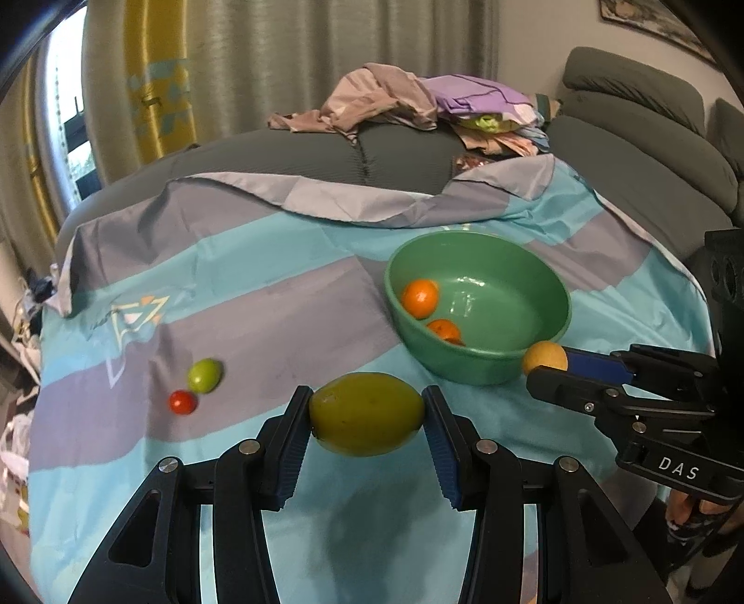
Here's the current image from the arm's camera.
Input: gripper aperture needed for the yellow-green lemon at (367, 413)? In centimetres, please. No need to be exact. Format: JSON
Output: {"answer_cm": 4}
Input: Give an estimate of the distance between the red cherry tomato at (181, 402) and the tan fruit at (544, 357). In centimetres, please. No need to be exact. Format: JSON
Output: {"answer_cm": 31}
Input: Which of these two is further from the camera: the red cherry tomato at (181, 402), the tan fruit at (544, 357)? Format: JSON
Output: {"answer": "red cherry tomato"}
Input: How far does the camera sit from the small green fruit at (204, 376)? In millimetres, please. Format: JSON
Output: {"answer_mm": 260}
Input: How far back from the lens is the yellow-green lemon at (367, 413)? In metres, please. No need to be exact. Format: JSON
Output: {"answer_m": 0.10}
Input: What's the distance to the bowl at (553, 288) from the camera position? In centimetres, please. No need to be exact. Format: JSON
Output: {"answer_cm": 28}
